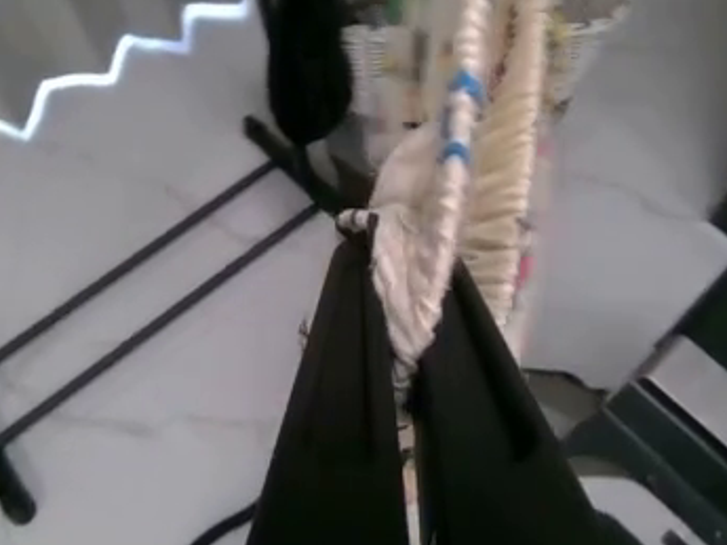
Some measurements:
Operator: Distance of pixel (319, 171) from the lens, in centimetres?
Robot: approximately 129cm
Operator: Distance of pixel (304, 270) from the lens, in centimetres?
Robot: approximately 123cm
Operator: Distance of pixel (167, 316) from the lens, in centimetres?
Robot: approximately 119cm
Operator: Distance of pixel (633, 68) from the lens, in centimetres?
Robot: approximately 145cm
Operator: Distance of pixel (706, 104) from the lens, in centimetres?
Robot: approximately 139cm
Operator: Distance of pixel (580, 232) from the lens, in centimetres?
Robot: approximately 124cm
